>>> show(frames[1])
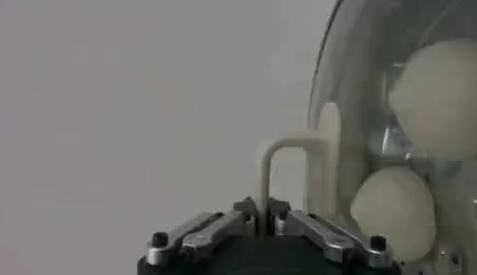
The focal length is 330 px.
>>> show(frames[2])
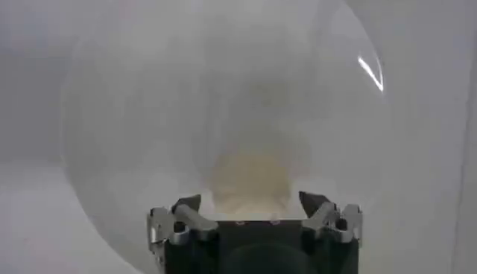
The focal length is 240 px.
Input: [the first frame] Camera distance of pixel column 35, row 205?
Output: 52.8 cm.
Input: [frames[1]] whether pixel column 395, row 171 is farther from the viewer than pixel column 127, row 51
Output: Nope.
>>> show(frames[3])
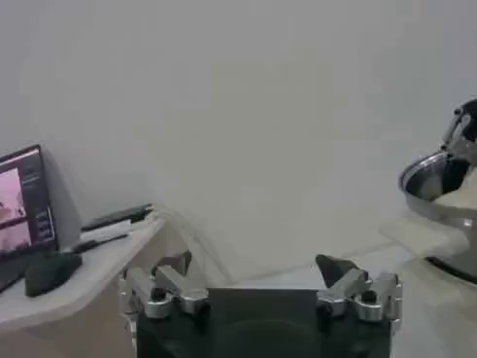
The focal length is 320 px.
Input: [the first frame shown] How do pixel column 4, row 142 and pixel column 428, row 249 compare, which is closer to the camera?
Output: Pixel column 428, row 249.
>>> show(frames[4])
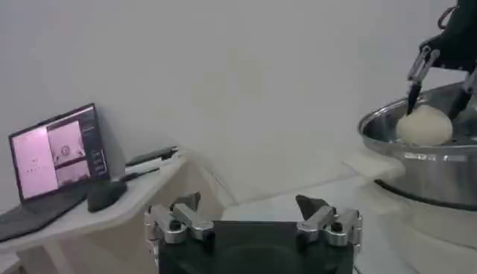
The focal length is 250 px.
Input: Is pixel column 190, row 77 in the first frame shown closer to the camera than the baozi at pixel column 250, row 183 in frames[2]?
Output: Nope.
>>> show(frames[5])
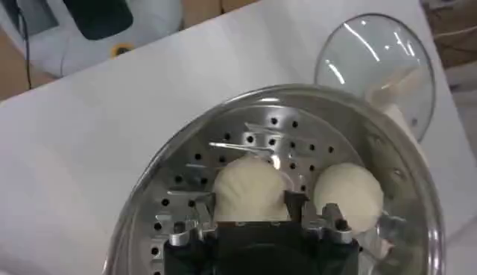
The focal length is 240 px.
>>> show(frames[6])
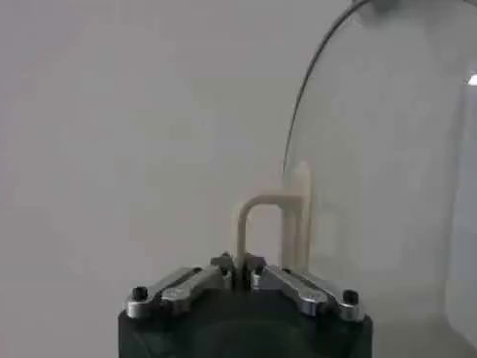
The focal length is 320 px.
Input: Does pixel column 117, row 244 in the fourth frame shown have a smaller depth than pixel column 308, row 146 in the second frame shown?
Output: Nope.
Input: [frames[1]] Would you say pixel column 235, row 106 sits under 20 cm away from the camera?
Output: Nope.
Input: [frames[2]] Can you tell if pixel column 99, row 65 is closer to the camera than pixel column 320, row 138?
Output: Yep.
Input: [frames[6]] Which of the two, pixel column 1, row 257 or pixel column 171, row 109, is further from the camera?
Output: Pixel column 1, row 257.
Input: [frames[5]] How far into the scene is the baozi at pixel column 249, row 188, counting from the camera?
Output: 19.0 cm.
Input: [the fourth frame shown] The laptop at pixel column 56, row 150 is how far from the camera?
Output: 81.5 cm.
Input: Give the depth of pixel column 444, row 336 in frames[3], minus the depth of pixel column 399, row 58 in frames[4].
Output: -21.2 cm.
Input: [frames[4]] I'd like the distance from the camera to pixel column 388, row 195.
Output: 34.5 cm.
